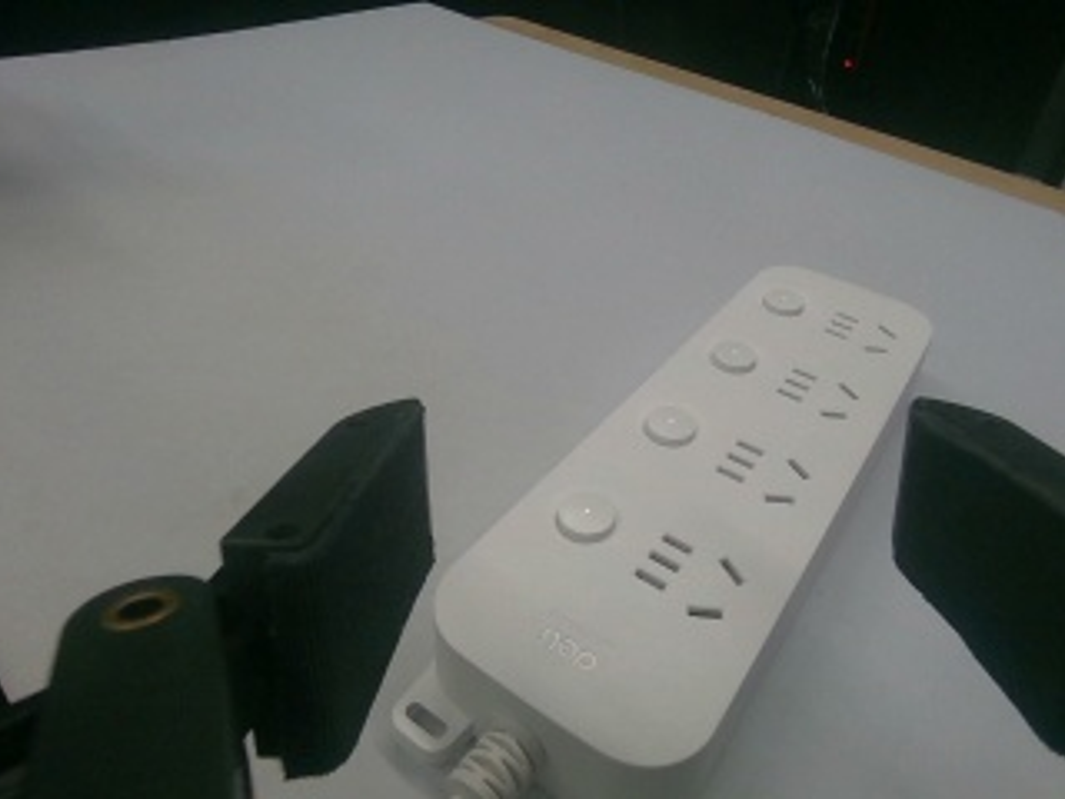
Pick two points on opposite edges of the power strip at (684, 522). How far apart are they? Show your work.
True size: about 6.5 cm
Endpoints: (566, 459), (798, 583)
Apparent size = sqrt((798 - 566)^2 + (583 - 459)^2) = 263 px
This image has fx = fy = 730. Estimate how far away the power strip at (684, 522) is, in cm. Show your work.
Distance from the camera = focal length * true size / apparent size = 730 * 6.5 / 263 = 18.0 cm
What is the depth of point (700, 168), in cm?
44.3
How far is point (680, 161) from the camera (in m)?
0.447
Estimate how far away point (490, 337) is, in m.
0.288
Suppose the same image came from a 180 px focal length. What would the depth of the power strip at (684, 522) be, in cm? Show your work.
Distance from the camera = focal length * true size / apparent size = 180 * 6.5 / 263 = 4.4 cm
